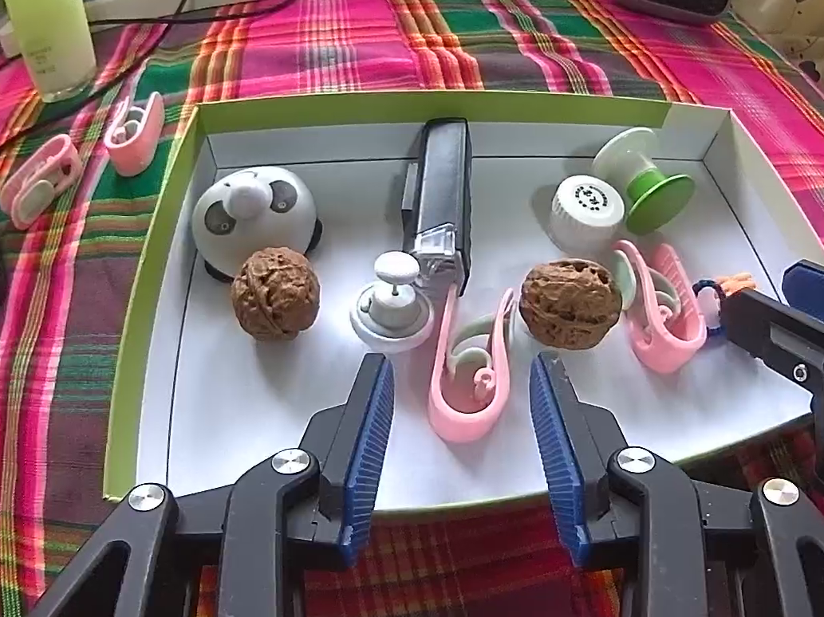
Input: To slide the walnut toward the centre of the photo, which side of it should I push, right or left?
Output: Right.
Input: Suppose the picture is shown in a mirror. Does the walnut then appear on the right?
Output: No.
Input: To spot the shallow box at x=165, y=214 near the beginning of an edge-to-edge sweep of the photo, should the sweep begin at the left or right edge?
Output: Left.
